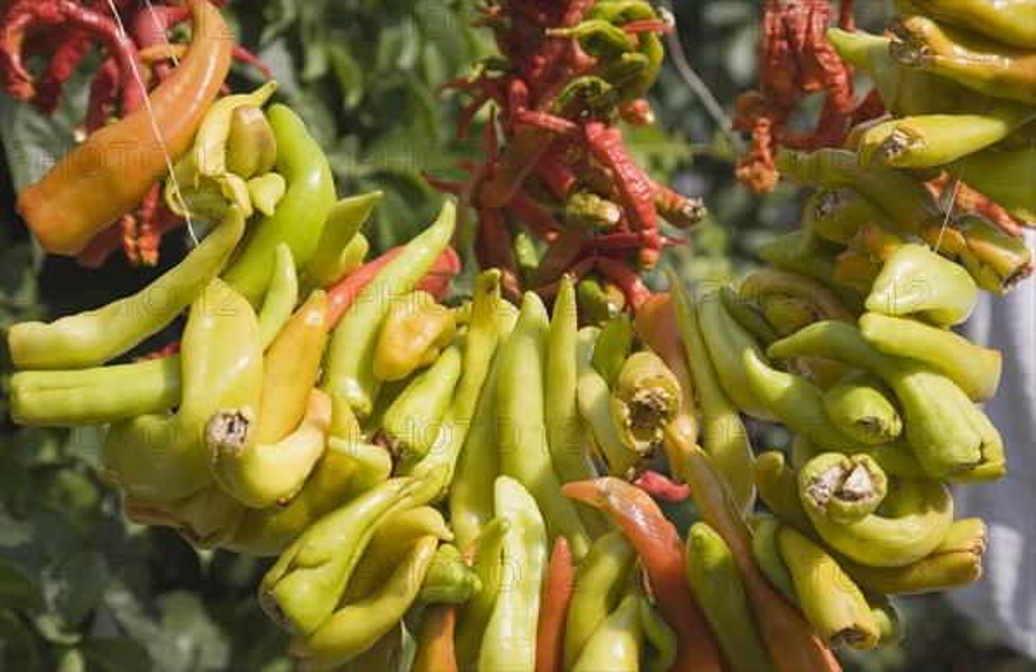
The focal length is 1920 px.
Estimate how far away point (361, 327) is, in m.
0.915
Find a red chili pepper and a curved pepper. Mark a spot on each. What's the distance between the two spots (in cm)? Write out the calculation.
Red chili pepper: pixel (373, 266), depth: about 95.6 cm
Curved pepper: pixel (529, 424), depth: about 92.3 cm
Difference across the image: about 10.9 cm
Depth difference = 95.6 - 92.3 = 3.3 cm
Distance = sqrt(difference across the image^2 + depth difference^2) = sqrt(10.9^2 + 3.3^2) = 11.4 cm
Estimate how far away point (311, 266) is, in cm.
93.1
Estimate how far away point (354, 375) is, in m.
0.911
